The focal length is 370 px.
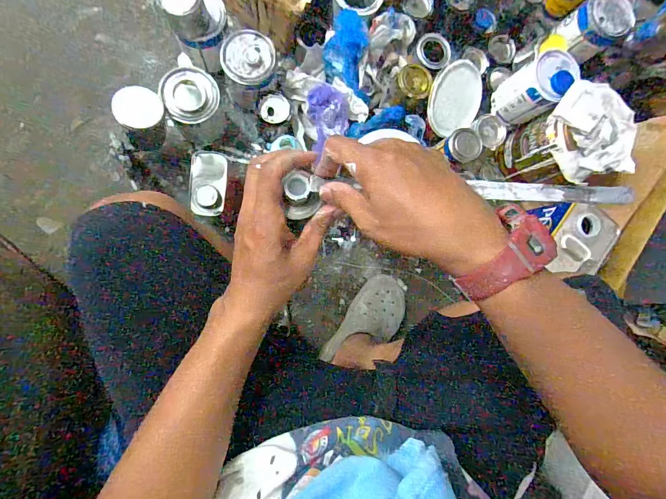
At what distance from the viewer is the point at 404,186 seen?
10.54 inches

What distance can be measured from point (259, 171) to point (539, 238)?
0.23 metres

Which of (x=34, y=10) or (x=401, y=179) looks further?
(x=34, y=10)

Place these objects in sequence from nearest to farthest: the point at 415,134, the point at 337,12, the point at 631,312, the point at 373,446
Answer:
the point at 373,446 < the point at 337,12 < the point at 415,134 < the point at 631,312

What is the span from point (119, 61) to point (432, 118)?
67.6 centimetres

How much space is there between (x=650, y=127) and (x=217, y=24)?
97.3 centimetres

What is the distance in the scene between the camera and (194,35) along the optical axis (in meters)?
0.69

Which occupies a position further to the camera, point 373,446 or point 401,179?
point 373,446

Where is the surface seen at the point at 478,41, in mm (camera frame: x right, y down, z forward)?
(334, -478, 852)

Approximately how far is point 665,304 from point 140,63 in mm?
1327

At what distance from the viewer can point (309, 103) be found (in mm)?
773

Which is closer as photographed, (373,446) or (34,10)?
(373,446)

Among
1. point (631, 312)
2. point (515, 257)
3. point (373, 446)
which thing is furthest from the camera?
point (631, 312)

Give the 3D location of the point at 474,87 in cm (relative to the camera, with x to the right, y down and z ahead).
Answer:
(30.8, -35.4, 80.7)

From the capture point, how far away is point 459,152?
77.6cm

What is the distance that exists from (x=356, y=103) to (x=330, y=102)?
0.05 meters

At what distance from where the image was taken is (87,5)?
775 millimetres

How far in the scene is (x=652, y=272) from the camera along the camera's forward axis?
0.94 metres

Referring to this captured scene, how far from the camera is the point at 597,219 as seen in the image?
0.66 metres

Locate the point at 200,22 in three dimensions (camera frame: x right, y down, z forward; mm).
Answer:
(-243, -419, 682)

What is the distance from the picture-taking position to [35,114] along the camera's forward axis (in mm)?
749

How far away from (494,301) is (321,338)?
1.962 feet

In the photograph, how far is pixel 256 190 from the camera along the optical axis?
0.33m
